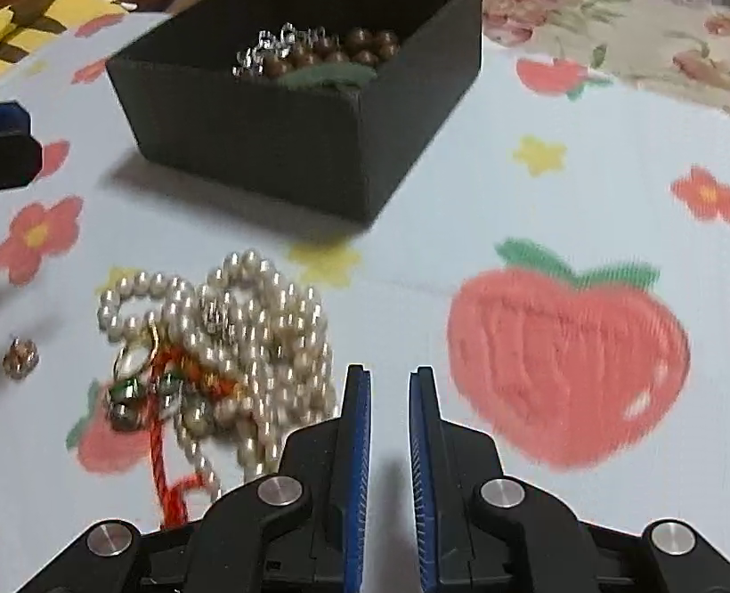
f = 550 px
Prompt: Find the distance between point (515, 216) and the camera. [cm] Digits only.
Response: 20.0

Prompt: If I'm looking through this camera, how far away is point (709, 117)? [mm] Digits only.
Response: 229

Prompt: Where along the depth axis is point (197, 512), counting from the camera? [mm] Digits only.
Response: 142

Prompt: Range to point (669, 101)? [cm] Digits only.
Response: 24.1

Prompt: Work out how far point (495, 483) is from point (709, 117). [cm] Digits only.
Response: 24.4

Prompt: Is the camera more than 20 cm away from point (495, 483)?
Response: No.

